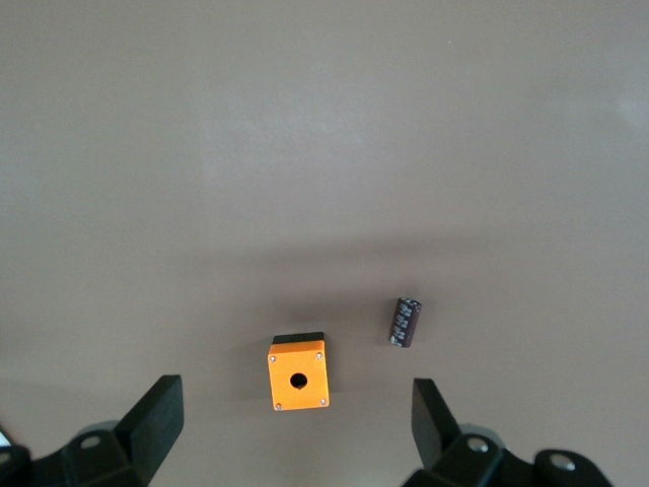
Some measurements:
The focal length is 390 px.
Are the camera and the surface at x=534, y=73 less than 40 centimetres apart? Yes or no?
no
What depth would a depth sensor at the camera report for the surface at x=118, y=39? Roughly is fine. Tell me briefly.
About 49 centimetres from the camera.
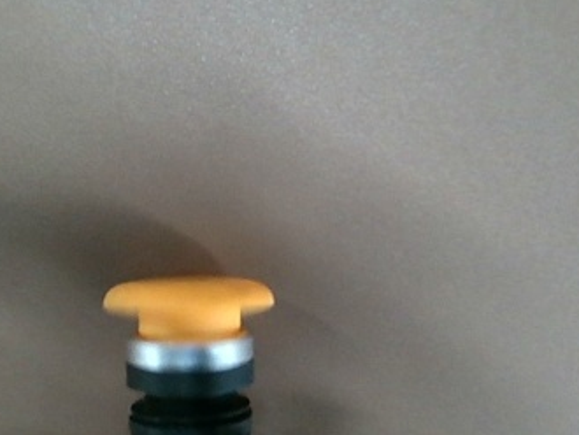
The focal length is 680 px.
Are the camera and the surface at x=348, y=214 less than 30 centimetres apart? Yes or no?
yes
What depth would a depth sensor at the camera report for the surface at x=293, y=190? Roughly is fine. Tell me briefly.
About 17 centimetres from the camera.
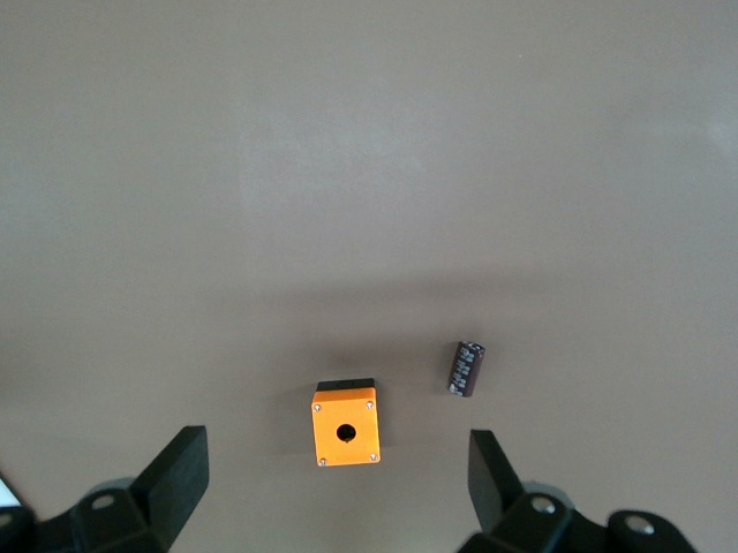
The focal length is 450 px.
Are the camera and the surface at x=256, y=89 less than 30 centimetres apart? Yes or no?
no
What depth would a depth sensor at the camera report for the surface at x=552, y=510? Roughly is fine. Tell me briefly.
About 10 centimetres from the camera.
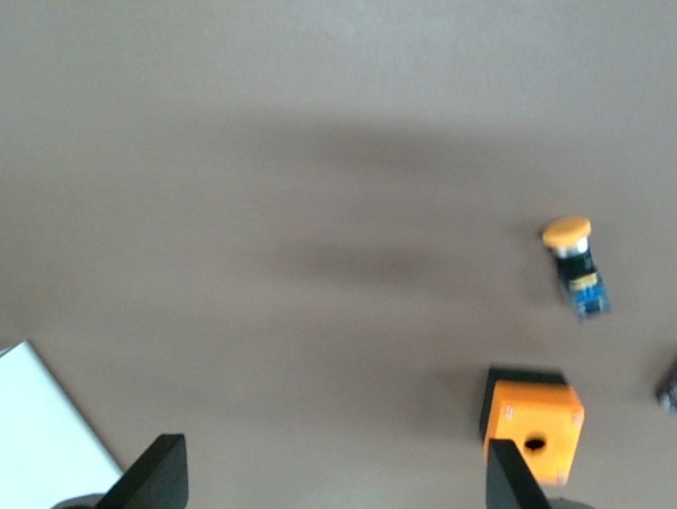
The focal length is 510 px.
Are the camera and the surface at x=520, y=382 less than 90 centimetres apart? Yes or no?
yes
What depth would a depth sensor at the camera report for the surface at x=502, y=21? Roughly is fine. Tell me briefly.
About 38 centimetres from the camera.
